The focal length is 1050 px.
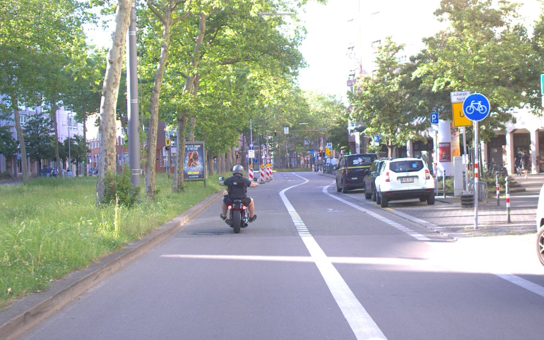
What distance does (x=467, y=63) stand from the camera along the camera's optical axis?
36.1 metres

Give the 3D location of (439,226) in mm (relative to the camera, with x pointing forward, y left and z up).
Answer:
(26055, -4136, -1393)

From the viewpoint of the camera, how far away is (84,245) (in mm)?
15225

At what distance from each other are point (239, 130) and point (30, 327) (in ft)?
196

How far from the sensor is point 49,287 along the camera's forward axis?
11.7 meters

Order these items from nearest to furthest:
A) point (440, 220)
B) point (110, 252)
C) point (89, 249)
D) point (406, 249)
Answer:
point (89, 249)
point (110, 252)
point (406, 249)
point (440, 220)

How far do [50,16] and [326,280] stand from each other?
47.1 m

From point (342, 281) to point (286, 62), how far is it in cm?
4384

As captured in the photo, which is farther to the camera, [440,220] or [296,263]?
[440,220]

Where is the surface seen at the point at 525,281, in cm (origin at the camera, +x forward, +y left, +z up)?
(1416, -340, -149)

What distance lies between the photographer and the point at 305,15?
1902 inches

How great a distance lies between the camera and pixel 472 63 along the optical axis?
35.7 m

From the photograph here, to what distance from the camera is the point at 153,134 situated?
3609 cm

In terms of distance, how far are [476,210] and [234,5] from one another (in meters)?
19.3

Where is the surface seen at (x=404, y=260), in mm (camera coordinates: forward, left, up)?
(17366, -2192, -1481)

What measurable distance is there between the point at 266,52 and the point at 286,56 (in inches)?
74.1

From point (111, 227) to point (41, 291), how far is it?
7341 mm

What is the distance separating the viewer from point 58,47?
202 ft

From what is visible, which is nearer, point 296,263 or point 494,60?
point 296,263

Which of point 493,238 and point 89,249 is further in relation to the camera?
point 493,238

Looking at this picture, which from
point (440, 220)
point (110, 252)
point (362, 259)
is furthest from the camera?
point (440, 220)

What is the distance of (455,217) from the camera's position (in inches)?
1166

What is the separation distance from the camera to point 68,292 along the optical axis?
1169cm
